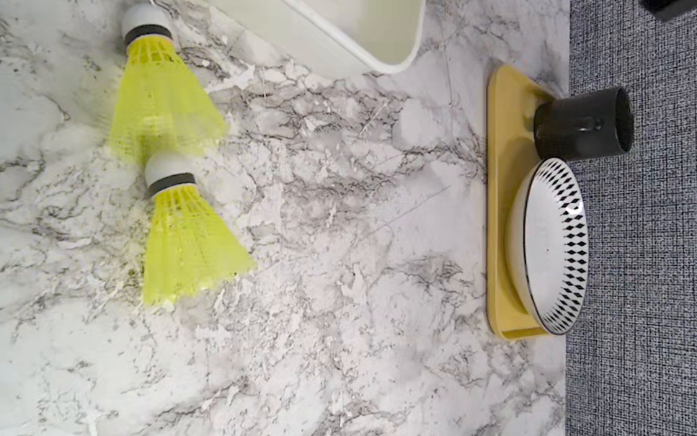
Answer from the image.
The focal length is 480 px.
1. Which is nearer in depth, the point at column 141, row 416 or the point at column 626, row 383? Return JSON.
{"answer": "point at column 141, row 416"}
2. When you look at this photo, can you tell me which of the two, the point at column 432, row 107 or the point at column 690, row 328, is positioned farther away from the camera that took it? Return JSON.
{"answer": "point at column 690, row 328"}
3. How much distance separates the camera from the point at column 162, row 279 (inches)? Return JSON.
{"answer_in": 9.6}
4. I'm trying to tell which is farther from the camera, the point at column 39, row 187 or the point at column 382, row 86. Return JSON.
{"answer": "point at column 382, row 86"}
